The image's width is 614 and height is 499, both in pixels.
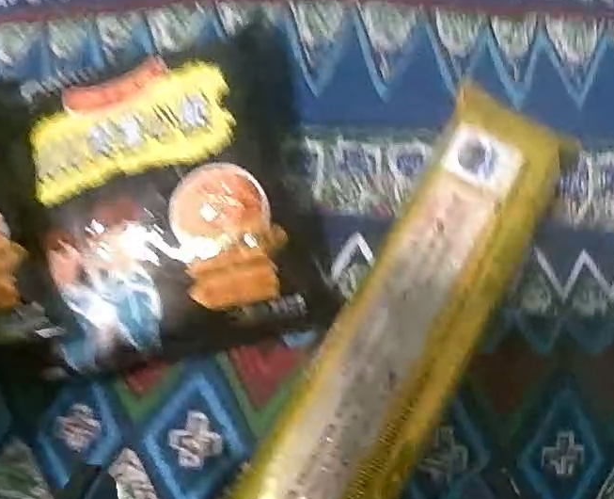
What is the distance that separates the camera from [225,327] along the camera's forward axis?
0.154m

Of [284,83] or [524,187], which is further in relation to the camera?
[284,83]

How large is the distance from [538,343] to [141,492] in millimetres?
125

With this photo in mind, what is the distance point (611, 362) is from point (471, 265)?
0.065 metres

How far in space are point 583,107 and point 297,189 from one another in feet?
0.340

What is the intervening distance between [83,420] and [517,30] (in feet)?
0.638

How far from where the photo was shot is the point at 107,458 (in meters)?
0.154

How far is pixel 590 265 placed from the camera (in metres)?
0.171

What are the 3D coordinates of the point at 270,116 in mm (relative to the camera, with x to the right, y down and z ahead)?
(-10, -39, 167)

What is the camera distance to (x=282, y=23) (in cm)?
19.5

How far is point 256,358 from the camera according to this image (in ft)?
0.545

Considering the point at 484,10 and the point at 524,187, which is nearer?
the point at 524,187

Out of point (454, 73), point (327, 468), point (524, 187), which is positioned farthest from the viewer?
point (454, 73)

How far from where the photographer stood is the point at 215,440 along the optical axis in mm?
157

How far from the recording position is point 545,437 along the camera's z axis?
6.02 inches

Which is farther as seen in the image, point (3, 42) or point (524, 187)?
point (3, 42)

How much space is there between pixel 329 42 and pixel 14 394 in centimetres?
15.5

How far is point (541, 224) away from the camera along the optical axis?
0.577 ft

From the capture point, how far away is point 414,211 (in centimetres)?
14.7

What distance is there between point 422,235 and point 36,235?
0.351 feet

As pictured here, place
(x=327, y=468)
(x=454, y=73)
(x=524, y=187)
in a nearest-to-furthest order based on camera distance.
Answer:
(x=327, y=468) → (x=524, y=187) → (x=454, y=73)

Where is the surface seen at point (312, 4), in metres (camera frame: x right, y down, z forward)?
(0.002, -0.088, 0.195)

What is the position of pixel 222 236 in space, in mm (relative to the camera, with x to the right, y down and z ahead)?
(-22, -3, 149)
